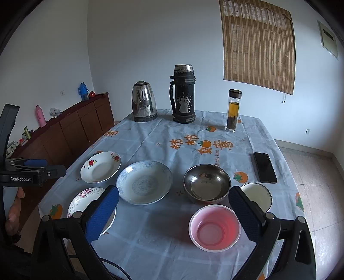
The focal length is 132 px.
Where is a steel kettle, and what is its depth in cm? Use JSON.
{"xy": [143, 102], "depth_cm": 75.5}
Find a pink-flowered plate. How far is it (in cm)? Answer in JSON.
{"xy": [86, 199], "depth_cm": 33.7}
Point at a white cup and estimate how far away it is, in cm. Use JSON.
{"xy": [257, 197], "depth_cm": 31.5}
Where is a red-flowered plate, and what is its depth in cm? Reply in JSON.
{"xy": [101, 166], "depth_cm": 47.6}
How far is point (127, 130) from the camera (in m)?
0.721
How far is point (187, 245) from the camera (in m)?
0.246
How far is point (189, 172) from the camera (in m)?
0.367
